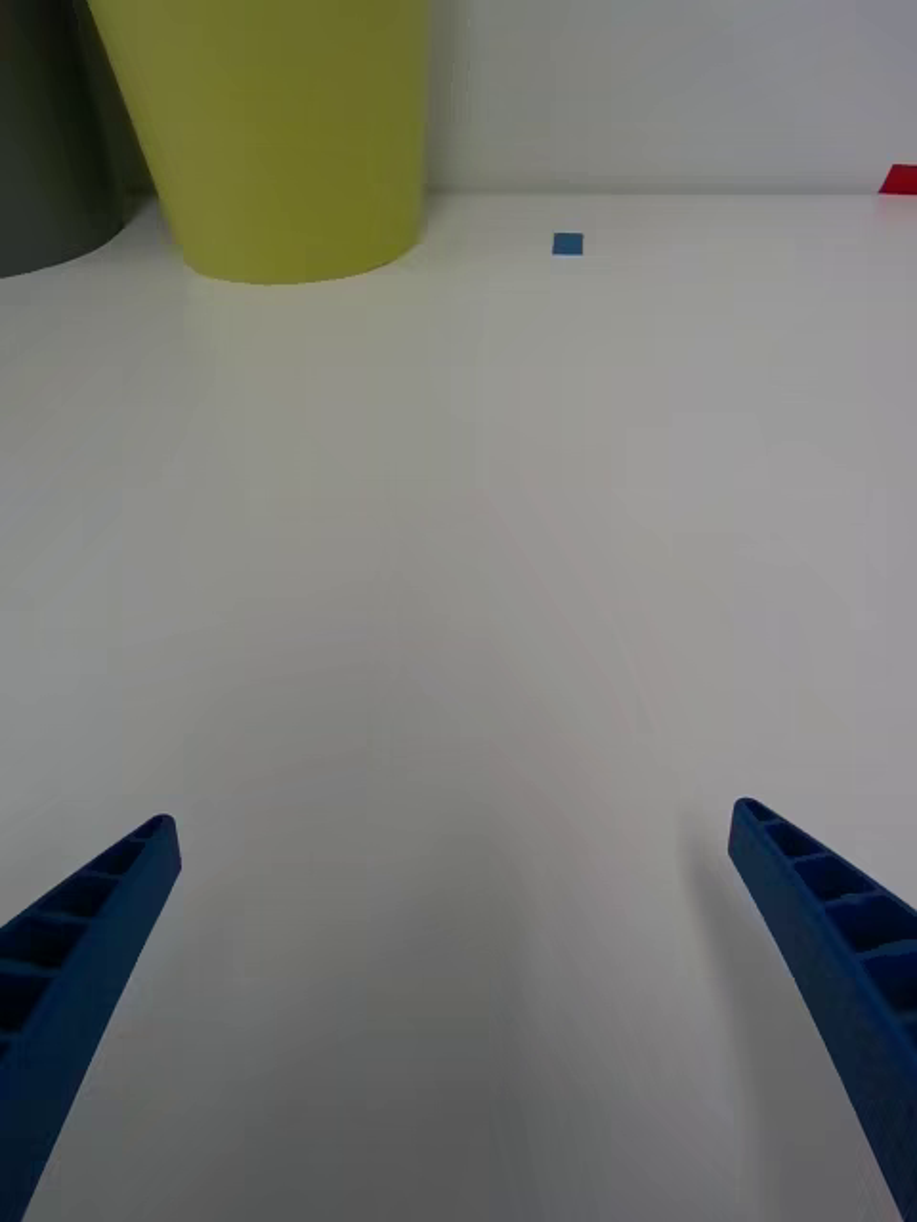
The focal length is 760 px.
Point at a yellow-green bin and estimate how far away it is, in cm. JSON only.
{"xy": [256, 142], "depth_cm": 38.1}
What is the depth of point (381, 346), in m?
0.377
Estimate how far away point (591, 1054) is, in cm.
14.9
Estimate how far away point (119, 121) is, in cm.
51.1
